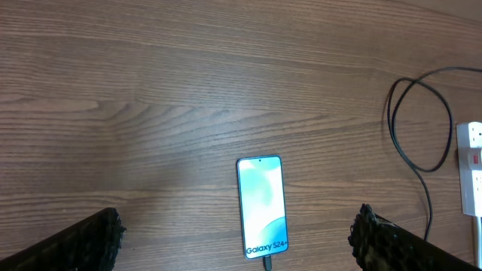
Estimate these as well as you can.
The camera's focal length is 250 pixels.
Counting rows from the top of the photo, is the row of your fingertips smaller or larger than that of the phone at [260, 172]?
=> Larger
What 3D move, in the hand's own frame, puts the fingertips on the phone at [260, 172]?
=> Right: 1.2 inches, then down: 6.1 inches, then forward: 10.2 inches
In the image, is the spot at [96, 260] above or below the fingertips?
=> Below
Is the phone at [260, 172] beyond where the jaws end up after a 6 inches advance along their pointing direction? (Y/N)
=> Y
